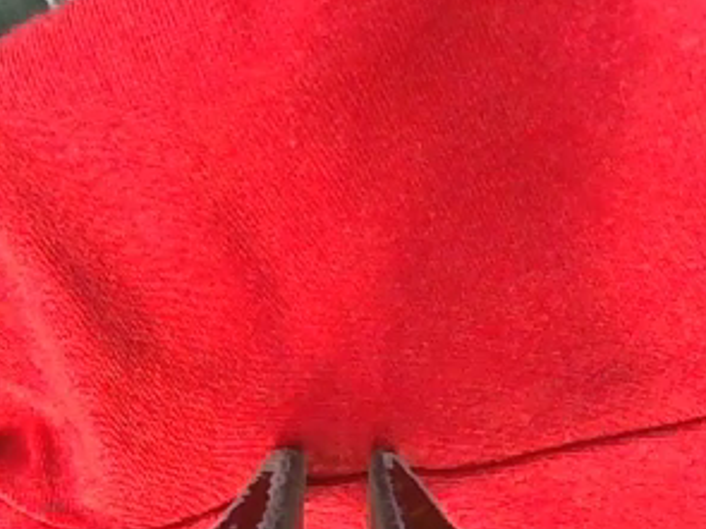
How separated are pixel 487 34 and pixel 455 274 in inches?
1.31

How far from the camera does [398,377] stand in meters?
0.143

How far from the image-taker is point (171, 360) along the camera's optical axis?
0.143 metres

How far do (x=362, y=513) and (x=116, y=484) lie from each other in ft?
0.132

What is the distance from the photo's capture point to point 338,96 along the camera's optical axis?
0.420ft

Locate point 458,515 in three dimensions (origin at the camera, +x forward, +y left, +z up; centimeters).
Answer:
(15.1, -1.7, -4.1)

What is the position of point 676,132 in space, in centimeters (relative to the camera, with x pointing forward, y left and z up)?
(12.6, -4.3, 1.7)

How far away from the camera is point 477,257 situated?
0.135 metres

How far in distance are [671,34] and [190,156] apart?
0.215 ft

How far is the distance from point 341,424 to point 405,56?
5.7 cm

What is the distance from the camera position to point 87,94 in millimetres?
131

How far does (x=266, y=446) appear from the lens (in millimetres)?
149

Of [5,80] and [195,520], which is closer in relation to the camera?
[5,80]

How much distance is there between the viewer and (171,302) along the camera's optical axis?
0.459ft

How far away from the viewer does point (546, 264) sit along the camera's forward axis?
134mm

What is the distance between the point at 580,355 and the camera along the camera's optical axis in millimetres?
138

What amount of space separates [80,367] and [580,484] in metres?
0.081

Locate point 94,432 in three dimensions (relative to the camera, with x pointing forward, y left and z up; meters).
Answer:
(0.144, 0.040, -0.026)

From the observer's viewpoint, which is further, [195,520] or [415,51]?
[195,520]

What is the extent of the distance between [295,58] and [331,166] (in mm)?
15

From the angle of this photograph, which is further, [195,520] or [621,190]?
[195,520]
